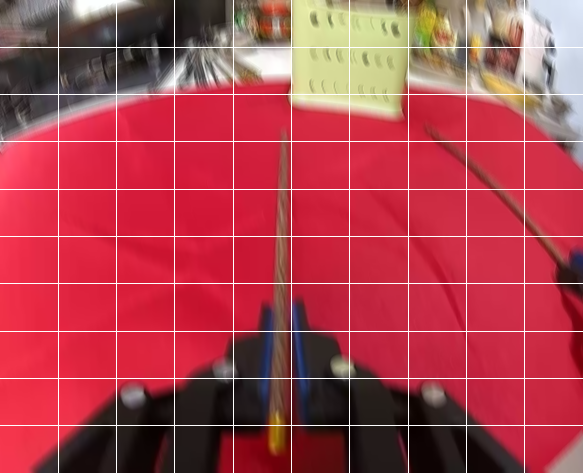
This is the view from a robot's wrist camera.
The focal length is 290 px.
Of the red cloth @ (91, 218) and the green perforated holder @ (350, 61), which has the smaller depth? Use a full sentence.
Comparing the red cloth @ (91, 218) and the green perforated holder @ (350, 61), the smaller distance from the camera belongs to the red cloth.

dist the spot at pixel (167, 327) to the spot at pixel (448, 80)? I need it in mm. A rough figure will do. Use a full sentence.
The vector from the spot at pixel (167, 327) to the spot at pixel (448, 80) has a length of 671 millimetres.

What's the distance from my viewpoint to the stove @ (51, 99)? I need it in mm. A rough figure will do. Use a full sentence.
In camera coordinates, the stove @ (51, 99) has a depth of 437 millimetres.

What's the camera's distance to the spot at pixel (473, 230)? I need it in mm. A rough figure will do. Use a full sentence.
From the viewpoint of this photo, the spot at pixel (473, 230) is 191 millimetres away.

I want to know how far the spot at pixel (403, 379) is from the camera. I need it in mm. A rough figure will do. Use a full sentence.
Looking through the camera, the spot at pixel (403, 379) is about 121 millimetres away.

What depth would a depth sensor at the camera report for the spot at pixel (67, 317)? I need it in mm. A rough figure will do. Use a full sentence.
From where the picture was taken, the spot at pixel (67, 317) is about 132 millimetres away.

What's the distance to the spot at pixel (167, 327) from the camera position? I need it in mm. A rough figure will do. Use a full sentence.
Relative to the camera, the spot at pixel (167, 327) sits at a depth of 136 millimetres.

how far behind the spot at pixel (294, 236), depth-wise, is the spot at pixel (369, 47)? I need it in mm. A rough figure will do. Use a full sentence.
With the spot at pixel (294, 236) set to zero depth, the spot at pixel (369, 47) sits at 80 millimetres.

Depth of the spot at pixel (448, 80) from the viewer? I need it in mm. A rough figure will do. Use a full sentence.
The range from the camera to the spot at pixel (448, 80) is 502 millimetres.

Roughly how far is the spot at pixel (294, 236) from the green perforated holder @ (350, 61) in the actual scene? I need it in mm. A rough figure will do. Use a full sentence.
Taking depth into account, the spot at pixel (294, 236) and the green perforated holder @ (350, 61) are 226 millimetres apart.

